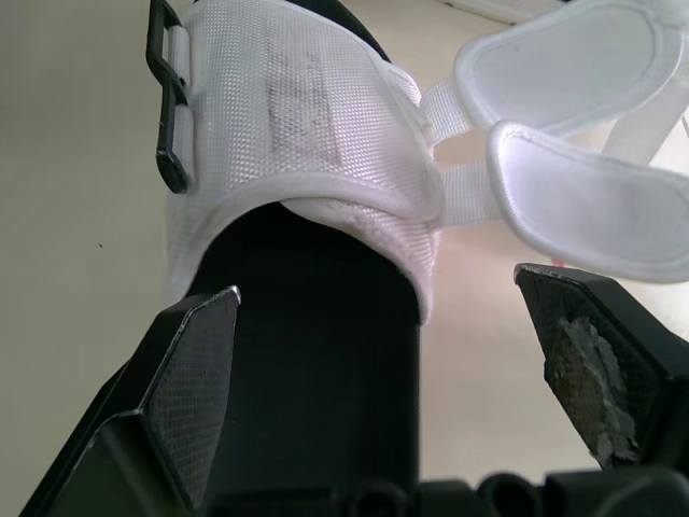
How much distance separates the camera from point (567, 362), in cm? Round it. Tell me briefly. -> I'd say 8 centimetres.
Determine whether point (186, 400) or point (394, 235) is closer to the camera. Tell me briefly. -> Point (186, 400), it seems.
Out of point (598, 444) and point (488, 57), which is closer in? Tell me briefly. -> It looks like point (598, 444) is nearer.
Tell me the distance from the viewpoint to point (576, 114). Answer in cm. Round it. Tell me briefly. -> Roughly 13 centimetres.
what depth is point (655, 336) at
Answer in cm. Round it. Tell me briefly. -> 6 centimetres.
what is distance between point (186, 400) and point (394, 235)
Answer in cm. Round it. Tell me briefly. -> About 7 centimetres, straight-line.
